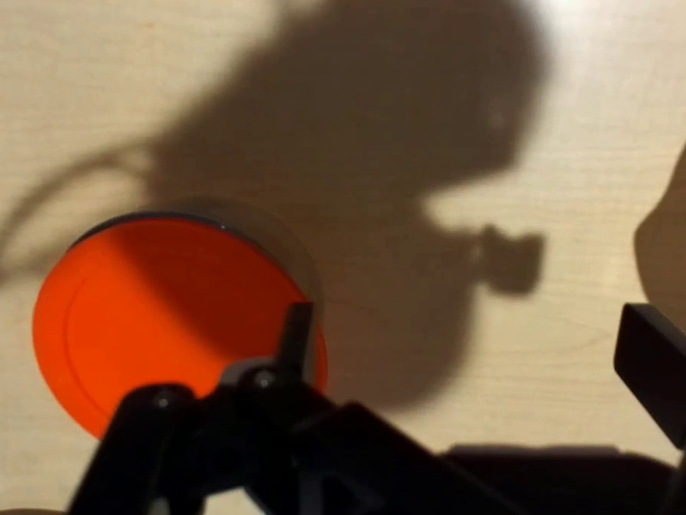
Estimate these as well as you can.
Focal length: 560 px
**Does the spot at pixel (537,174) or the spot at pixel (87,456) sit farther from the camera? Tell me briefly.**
The spot at pixel (87,456) is deeper.

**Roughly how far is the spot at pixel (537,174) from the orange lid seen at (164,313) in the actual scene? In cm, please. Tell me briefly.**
About 21.4 cm, straight-line.

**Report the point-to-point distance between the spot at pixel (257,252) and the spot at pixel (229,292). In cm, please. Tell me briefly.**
The distance is about 2.4 cm.

